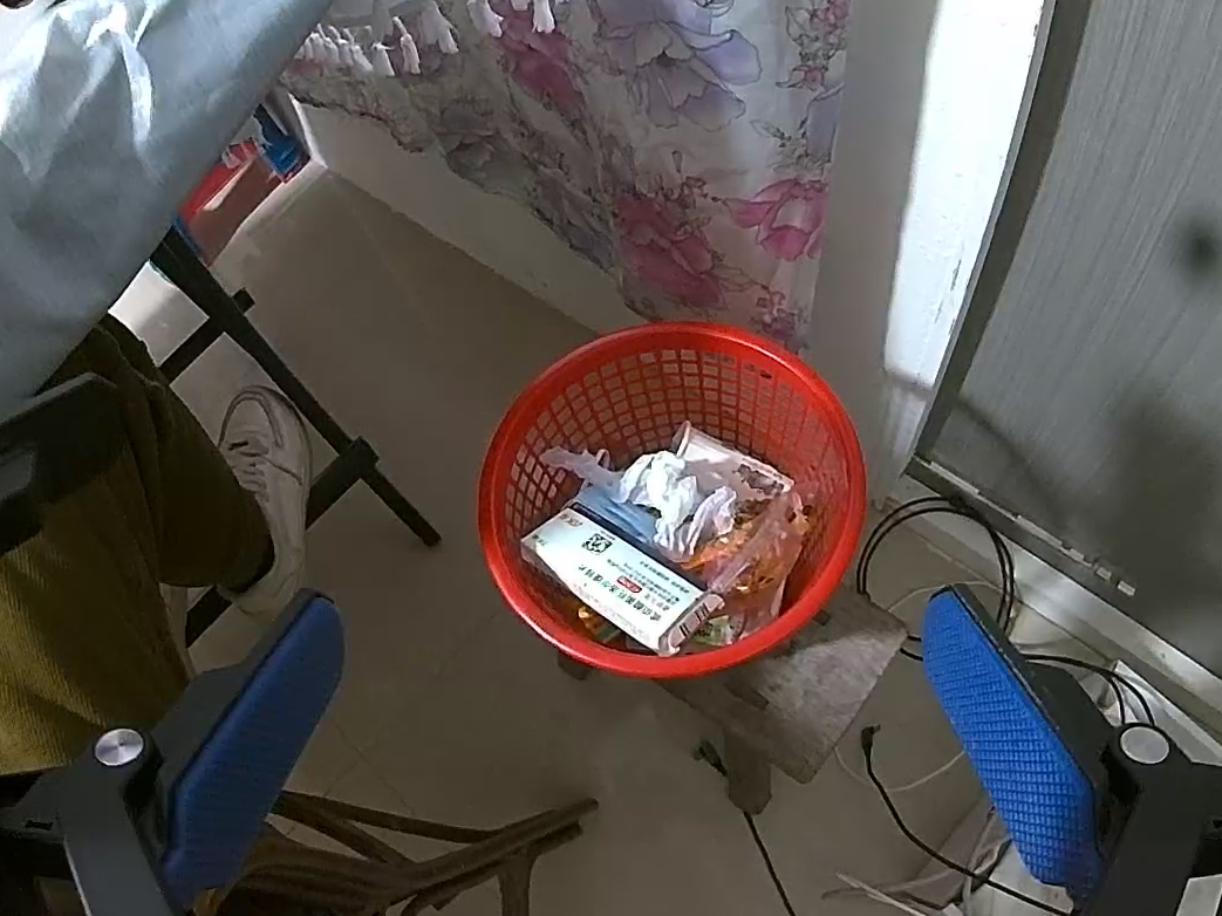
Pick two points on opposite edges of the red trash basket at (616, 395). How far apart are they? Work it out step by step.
True size: about 21.4 cm
Edge pixels: (478, 500), (865, 500)
Size in pixels = 865 - 478 = 387 px
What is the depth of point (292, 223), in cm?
125.2
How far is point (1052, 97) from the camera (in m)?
0.348
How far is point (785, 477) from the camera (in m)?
0.473
